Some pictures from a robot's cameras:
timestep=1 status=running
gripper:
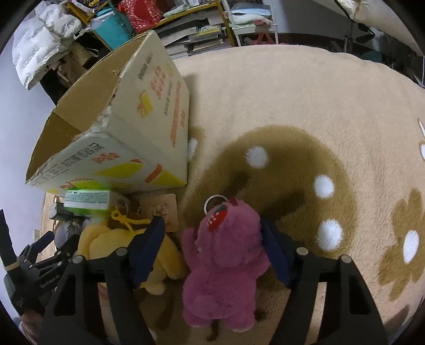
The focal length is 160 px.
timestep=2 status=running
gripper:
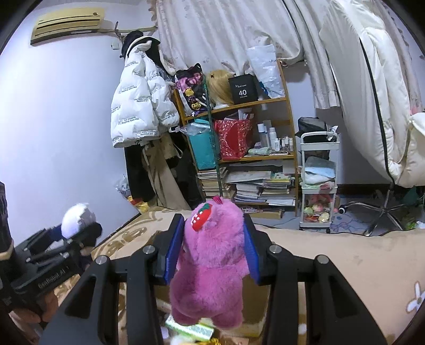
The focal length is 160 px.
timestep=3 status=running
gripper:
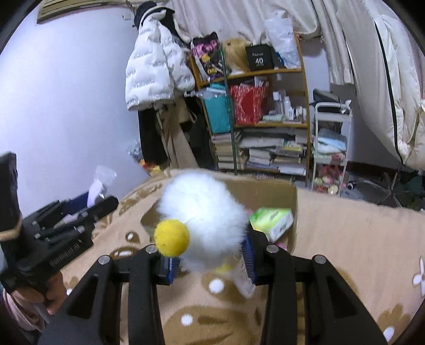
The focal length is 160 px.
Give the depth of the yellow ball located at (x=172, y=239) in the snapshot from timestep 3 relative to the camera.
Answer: 0.060 metres.
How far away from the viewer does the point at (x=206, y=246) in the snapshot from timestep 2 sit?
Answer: 0.093 metres.
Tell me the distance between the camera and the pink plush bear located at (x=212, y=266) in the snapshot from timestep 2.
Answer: 0.091 metres.
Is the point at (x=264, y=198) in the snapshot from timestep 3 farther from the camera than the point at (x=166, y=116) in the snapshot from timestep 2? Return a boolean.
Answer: False
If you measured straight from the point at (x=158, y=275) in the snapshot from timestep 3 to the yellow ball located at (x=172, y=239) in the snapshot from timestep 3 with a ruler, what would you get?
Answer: 0.024 metres.
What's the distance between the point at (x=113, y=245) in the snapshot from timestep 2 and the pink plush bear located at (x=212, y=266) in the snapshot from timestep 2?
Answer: 0.572 metres.
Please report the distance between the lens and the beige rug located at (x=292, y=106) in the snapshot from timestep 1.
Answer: 0.156 metres.
